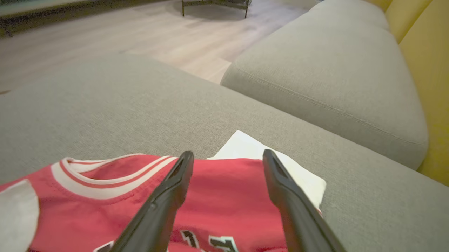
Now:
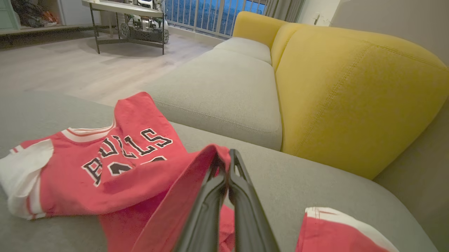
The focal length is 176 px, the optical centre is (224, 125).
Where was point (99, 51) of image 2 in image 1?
[183, 14]
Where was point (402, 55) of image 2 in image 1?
out of view
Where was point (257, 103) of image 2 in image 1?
[394, 93]
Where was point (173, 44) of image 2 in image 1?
[256, 6]
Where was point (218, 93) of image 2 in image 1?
[336, 73]
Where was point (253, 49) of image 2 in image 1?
[364, 12]
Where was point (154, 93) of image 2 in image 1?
[251, 65]
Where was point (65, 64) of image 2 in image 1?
[154, 27]
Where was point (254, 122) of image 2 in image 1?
[393, 124]
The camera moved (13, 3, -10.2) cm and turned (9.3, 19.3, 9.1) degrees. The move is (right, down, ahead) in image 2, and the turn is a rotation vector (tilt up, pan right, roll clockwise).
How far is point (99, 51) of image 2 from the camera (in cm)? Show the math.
Match in image 1: (183, 14)
Lens distortion: small
Without the rotation = (183, 14) rotated by (-9.3, -19.3, -9.1) degrees = (102, 50)
Shift in x = 102 - 99 = 3 px, too small to triangulate
Estimated depth ≈ 172.5 cm
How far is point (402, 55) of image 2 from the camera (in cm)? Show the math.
Match in image 1: out of view, so can't triangulate
Estimated depth ≈ 34.7 cm
